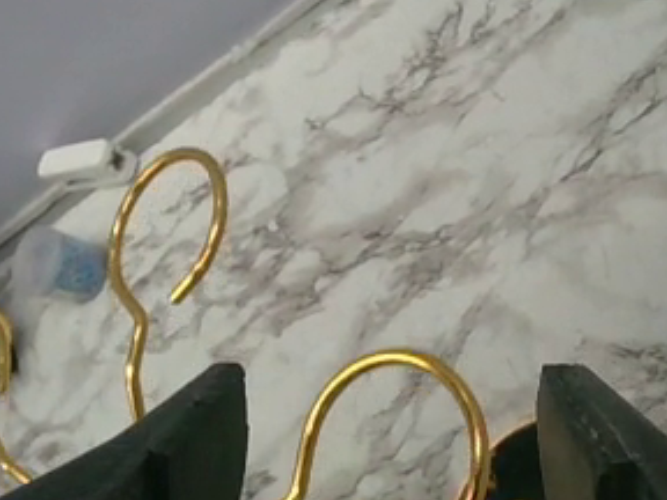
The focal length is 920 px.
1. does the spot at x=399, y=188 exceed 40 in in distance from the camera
no
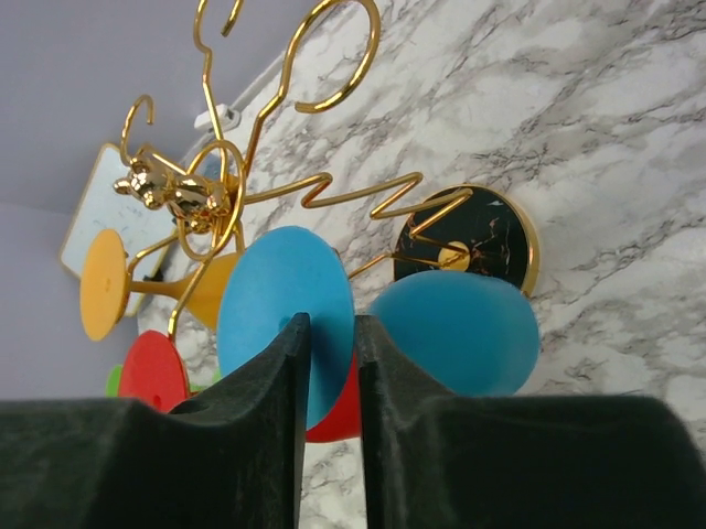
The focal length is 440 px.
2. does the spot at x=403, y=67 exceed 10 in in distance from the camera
yes
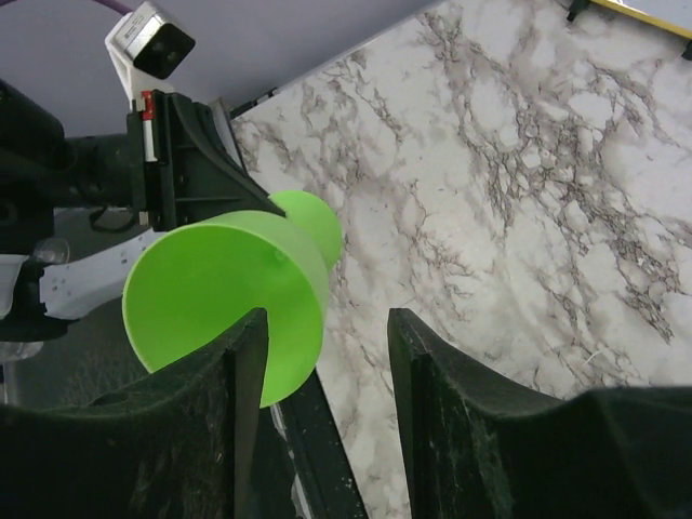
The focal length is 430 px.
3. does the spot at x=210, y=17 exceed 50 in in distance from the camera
no
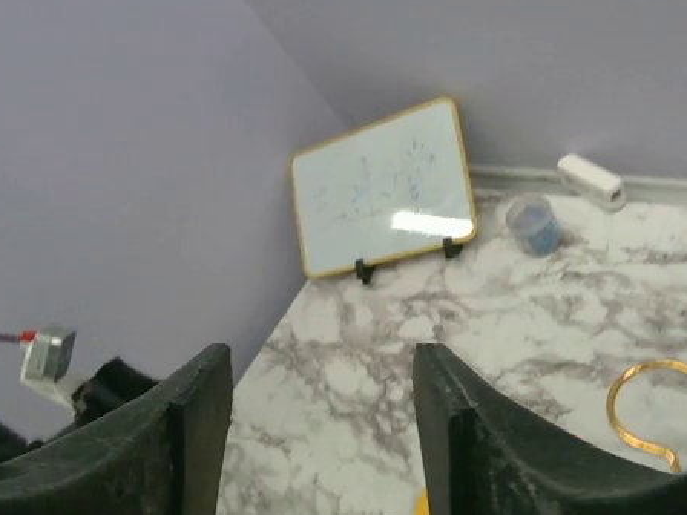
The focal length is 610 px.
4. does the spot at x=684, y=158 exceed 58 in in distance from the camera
no
